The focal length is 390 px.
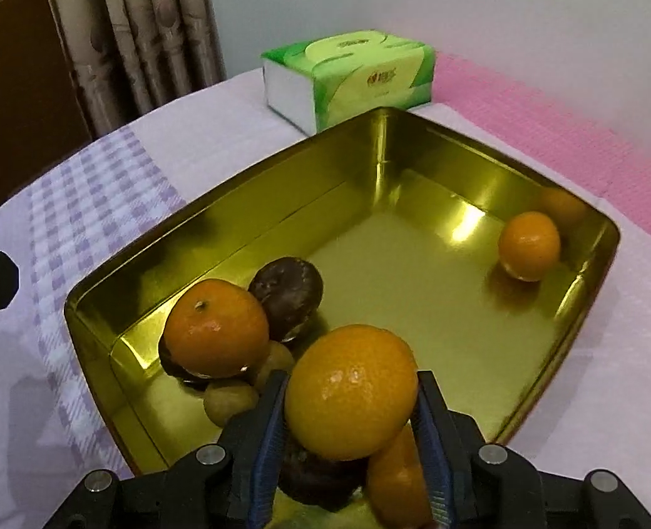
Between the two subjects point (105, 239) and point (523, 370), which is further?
point (105, 239)

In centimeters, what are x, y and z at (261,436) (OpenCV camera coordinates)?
(-1.5, 4.0, 8.4)

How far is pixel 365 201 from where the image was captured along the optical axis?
0.808ft

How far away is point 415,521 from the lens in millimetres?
105

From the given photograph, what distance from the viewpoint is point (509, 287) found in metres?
0.195

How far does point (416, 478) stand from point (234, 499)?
0.223 feet

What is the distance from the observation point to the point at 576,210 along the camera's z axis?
177 mm

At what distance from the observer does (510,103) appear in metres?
0.343

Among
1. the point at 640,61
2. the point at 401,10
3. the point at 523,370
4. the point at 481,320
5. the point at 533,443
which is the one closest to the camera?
the point at 533,443

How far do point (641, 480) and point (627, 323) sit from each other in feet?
0.309

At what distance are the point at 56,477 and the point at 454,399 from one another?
0.206m

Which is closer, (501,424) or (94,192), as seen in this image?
(501,424)

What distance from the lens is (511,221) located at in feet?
0.628

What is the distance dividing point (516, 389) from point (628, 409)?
68 millimetres

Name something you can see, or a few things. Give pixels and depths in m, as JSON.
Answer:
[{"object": "gold tray", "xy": [240, 209], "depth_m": 0.212}, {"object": "dark brown fruit", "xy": [290, 290], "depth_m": 0.170}, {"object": "lone small orange", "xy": [529, 245], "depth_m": 0.179}, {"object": "pink mat", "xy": [635, 184], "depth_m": 0.253}, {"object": "green tissue box", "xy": [353, 74], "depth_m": 0.280}]

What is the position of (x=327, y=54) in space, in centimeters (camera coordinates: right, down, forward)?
(-0.1, -17.4, 28.5)

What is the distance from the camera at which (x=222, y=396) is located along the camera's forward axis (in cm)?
14.6

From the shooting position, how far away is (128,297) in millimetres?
185
